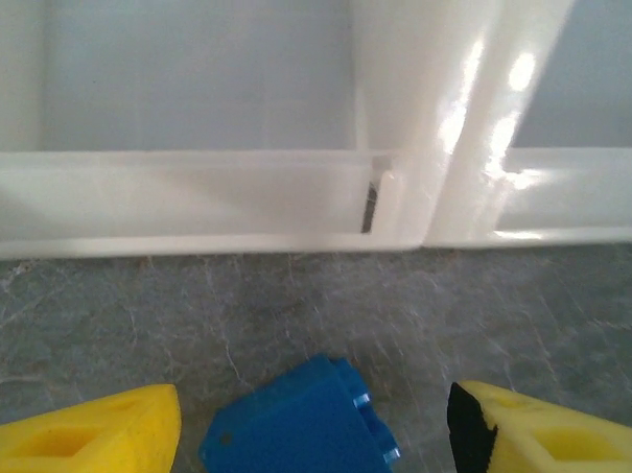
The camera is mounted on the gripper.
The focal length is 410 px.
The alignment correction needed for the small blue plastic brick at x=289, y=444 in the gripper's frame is 0.005 meters to the left and 0.012 meters down.
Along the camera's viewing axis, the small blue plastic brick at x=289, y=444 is 0.097 meters out.
